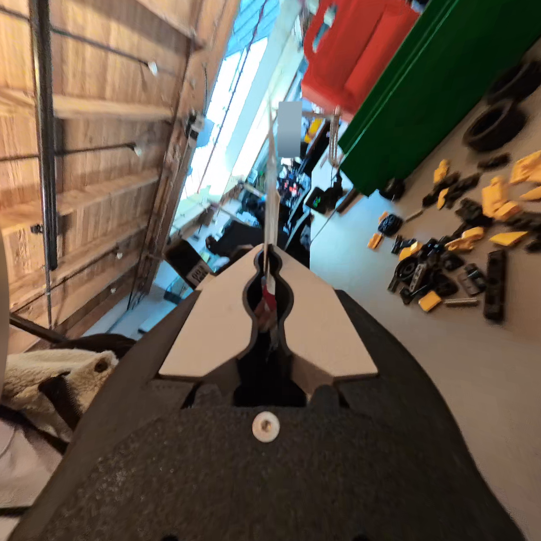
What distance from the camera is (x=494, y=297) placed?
0.511 feet

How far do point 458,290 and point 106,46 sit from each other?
13.969 feet

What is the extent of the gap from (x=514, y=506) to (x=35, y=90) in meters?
3.256

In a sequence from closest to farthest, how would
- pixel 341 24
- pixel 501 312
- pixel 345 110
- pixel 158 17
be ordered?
pixel 501 312, pixel 341 24, pixel 345 110, pixel 158 17

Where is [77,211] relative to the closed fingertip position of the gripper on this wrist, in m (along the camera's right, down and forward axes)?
(-3.111, -0.943, 3.515)

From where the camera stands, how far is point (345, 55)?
69.2cm

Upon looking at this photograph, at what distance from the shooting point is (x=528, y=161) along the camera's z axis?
176 mm

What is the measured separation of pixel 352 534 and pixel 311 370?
32 mm

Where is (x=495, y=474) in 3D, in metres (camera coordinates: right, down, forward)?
(0.117, 0.106, 0.118)

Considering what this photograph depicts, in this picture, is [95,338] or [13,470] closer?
[13,470]

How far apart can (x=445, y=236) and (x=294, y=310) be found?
215 mm

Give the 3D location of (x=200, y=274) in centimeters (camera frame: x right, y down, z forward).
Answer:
(-11.7, 0.6, 37.9)

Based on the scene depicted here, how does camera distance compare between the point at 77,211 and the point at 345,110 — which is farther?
the point at 77,211

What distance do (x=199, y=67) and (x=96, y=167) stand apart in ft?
8.758

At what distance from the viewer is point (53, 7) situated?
6.943 feet

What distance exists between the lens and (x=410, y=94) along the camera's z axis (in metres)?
0.293

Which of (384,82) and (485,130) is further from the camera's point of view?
(384,82)

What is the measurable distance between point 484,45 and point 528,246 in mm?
272

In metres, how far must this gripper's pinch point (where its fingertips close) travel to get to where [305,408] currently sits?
0.110

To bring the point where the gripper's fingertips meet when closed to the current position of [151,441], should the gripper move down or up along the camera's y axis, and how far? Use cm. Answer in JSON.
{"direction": "down", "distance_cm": 5.1}

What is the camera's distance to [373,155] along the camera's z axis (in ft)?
1.127

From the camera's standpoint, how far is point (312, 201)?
782mm

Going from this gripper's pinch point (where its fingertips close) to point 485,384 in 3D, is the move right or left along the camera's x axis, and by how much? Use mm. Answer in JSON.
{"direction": "right", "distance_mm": 135}

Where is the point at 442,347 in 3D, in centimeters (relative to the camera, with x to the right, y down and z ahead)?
(13.4, 5.9, 17.6)

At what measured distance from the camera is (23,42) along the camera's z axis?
204.5cm

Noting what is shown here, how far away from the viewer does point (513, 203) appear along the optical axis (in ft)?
0.578

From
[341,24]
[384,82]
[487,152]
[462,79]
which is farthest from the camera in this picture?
[341,24]
